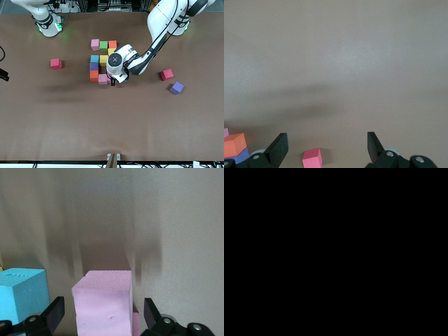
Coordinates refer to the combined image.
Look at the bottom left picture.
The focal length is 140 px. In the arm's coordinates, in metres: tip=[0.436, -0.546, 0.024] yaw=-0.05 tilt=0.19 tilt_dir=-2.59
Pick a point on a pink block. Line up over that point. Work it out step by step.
Pink block: pixel (103, 303)
Spot straight below the gripper: (104, 304)
Gap right in the picture ≈ 0.007 m
Gap up in the picture ≈ 0.021 m
Picture right, in the arm's axes = (cos(yaw), sin(yaw)) = (cos(-0.05), sin(-0.05)) = (0.999, -0.050)
Picture up, in the arm's axes = (-sin(yaw), cos(yaw)) = (0.050, 0.999)
Move = gap right × picture right + gap up × picture up = 0.007 × (0.999, -0.050) + 0.021 × (0.050, 0.999) = (0.008, 0.021) m
New position = tip + move = (0.436, -0.546) + (0.008, 0.021) = (0.444, -0.525) m
Distance to move = √(0.008² + 0.021²) = 0.022 m
Lined up already (within 0.02 m)? 0.022 ≥ 0.02, so no
